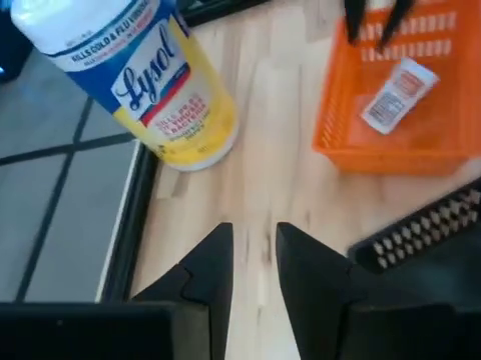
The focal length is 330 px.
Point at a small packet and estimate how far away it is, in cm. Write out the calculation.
Pixel: (412, 80)
Edge pixels: (385, 84), (411, 108)
Apparent size = sqrt((411 - 385)^2 + (108 - 84)^2) = 35 px
Actual size: about 3.1 cm
Distance = focal length * actual size / apparent size = 330 * 3.1 / 35 = 29.2 cm
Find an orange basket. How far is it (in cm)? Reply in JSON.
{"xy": [441, 135], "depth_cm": 27.5}
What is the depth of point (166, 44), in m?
0.25
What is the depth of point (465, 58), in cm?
27.2
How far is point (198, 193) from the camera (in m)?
0.36
